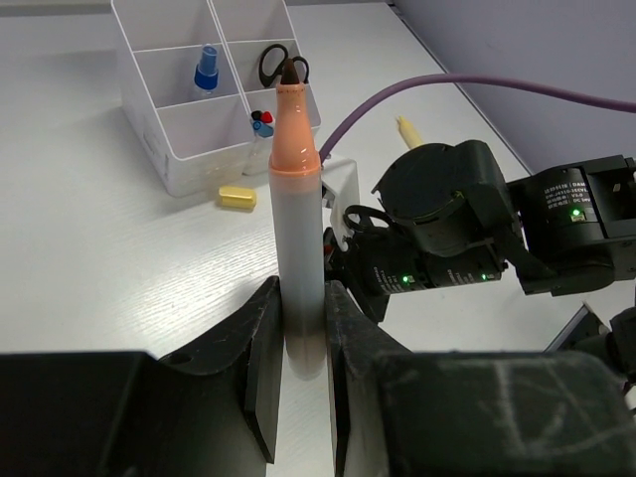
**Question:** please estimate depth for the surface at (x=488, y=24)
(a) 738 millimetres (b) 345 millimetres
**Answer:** (a) 738 millimetres

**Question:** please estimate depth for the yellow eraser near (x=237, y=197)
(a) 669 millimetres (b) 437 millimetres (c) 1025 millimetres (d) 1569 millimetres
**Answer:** (b) 437 millimetres

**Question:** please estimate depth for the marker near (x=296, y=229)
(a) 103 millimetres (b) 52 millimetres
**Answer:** (a) 103 millimetres

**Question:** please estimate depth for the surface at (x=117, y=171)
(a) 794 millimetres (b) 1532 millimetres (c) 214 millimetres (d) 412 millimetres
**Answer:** (d) 412 millimetres

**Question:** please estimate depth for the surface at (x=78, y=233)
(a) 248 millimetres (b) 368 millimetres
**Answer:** (b) 368 millimetres

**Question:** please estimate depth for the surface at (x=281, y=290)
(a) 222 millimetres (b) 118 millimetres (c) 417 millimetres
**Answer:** (b) 118 millimetres

